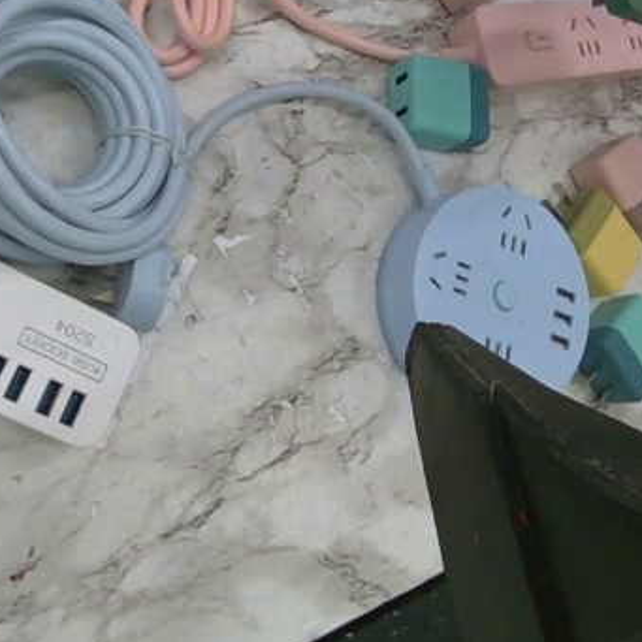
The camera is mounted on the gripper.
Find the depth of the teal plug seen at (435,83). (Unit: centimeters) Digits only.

39.8

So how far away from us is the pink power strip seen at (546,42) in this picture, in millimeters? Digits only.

429

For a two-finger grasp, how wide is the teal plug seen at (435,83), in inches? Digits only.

2.0

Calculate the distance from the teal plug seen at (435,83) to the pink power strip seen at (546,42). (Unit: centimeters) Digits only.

7.9

